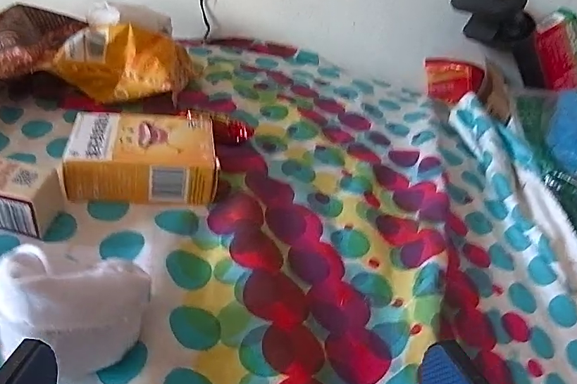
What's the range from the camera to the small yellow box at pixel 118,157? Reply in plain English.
The distance from the camera to the small yellow box at pixel 118,157 is 226 millimetres.

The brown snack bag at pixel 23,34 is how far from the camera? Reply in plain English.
The camera sees the brown snack bag at pixel 23,34 at a depth of 283 millimetres.

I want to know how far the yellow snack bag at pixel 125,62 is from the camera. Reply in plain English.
From the look of it, the yellow snack bag at pixel 125,62 is 309 millimetres from the camera.

